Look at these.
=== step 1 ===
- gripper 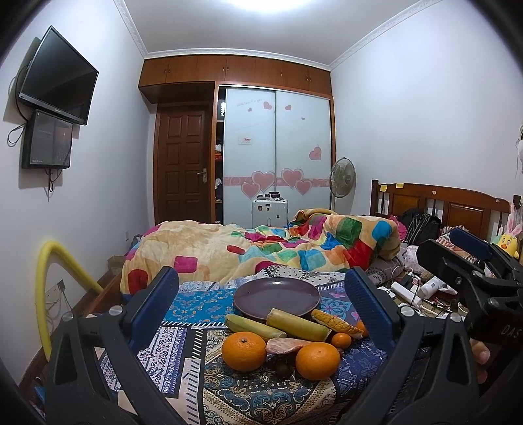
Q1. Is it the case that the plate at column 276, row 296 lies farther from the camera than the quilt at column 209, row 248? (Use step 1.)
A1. no

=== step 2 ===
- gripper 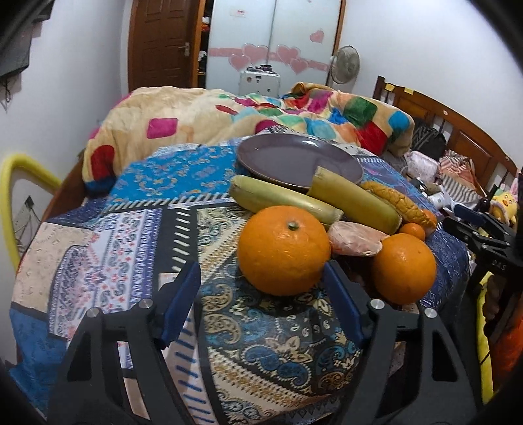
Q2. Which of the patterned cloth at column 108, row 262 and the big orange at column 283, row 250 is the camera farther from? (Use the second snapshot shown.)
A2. the patterned cloth

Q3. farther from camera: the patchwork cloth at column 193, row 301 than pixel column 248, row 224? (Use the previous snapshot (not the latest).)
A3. no

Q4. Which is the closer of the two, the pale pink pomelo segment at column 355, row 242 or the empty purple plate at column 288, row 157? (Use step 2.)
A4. the pale pink pomelo segment

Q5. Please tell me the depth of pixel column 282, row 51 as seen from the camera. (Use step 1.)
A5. around 1.98 m

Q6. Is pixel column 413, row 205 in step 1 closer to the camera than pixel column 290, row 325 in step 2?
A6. no

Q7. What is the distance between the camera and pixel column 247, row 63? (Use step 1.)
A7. around 2.02 m

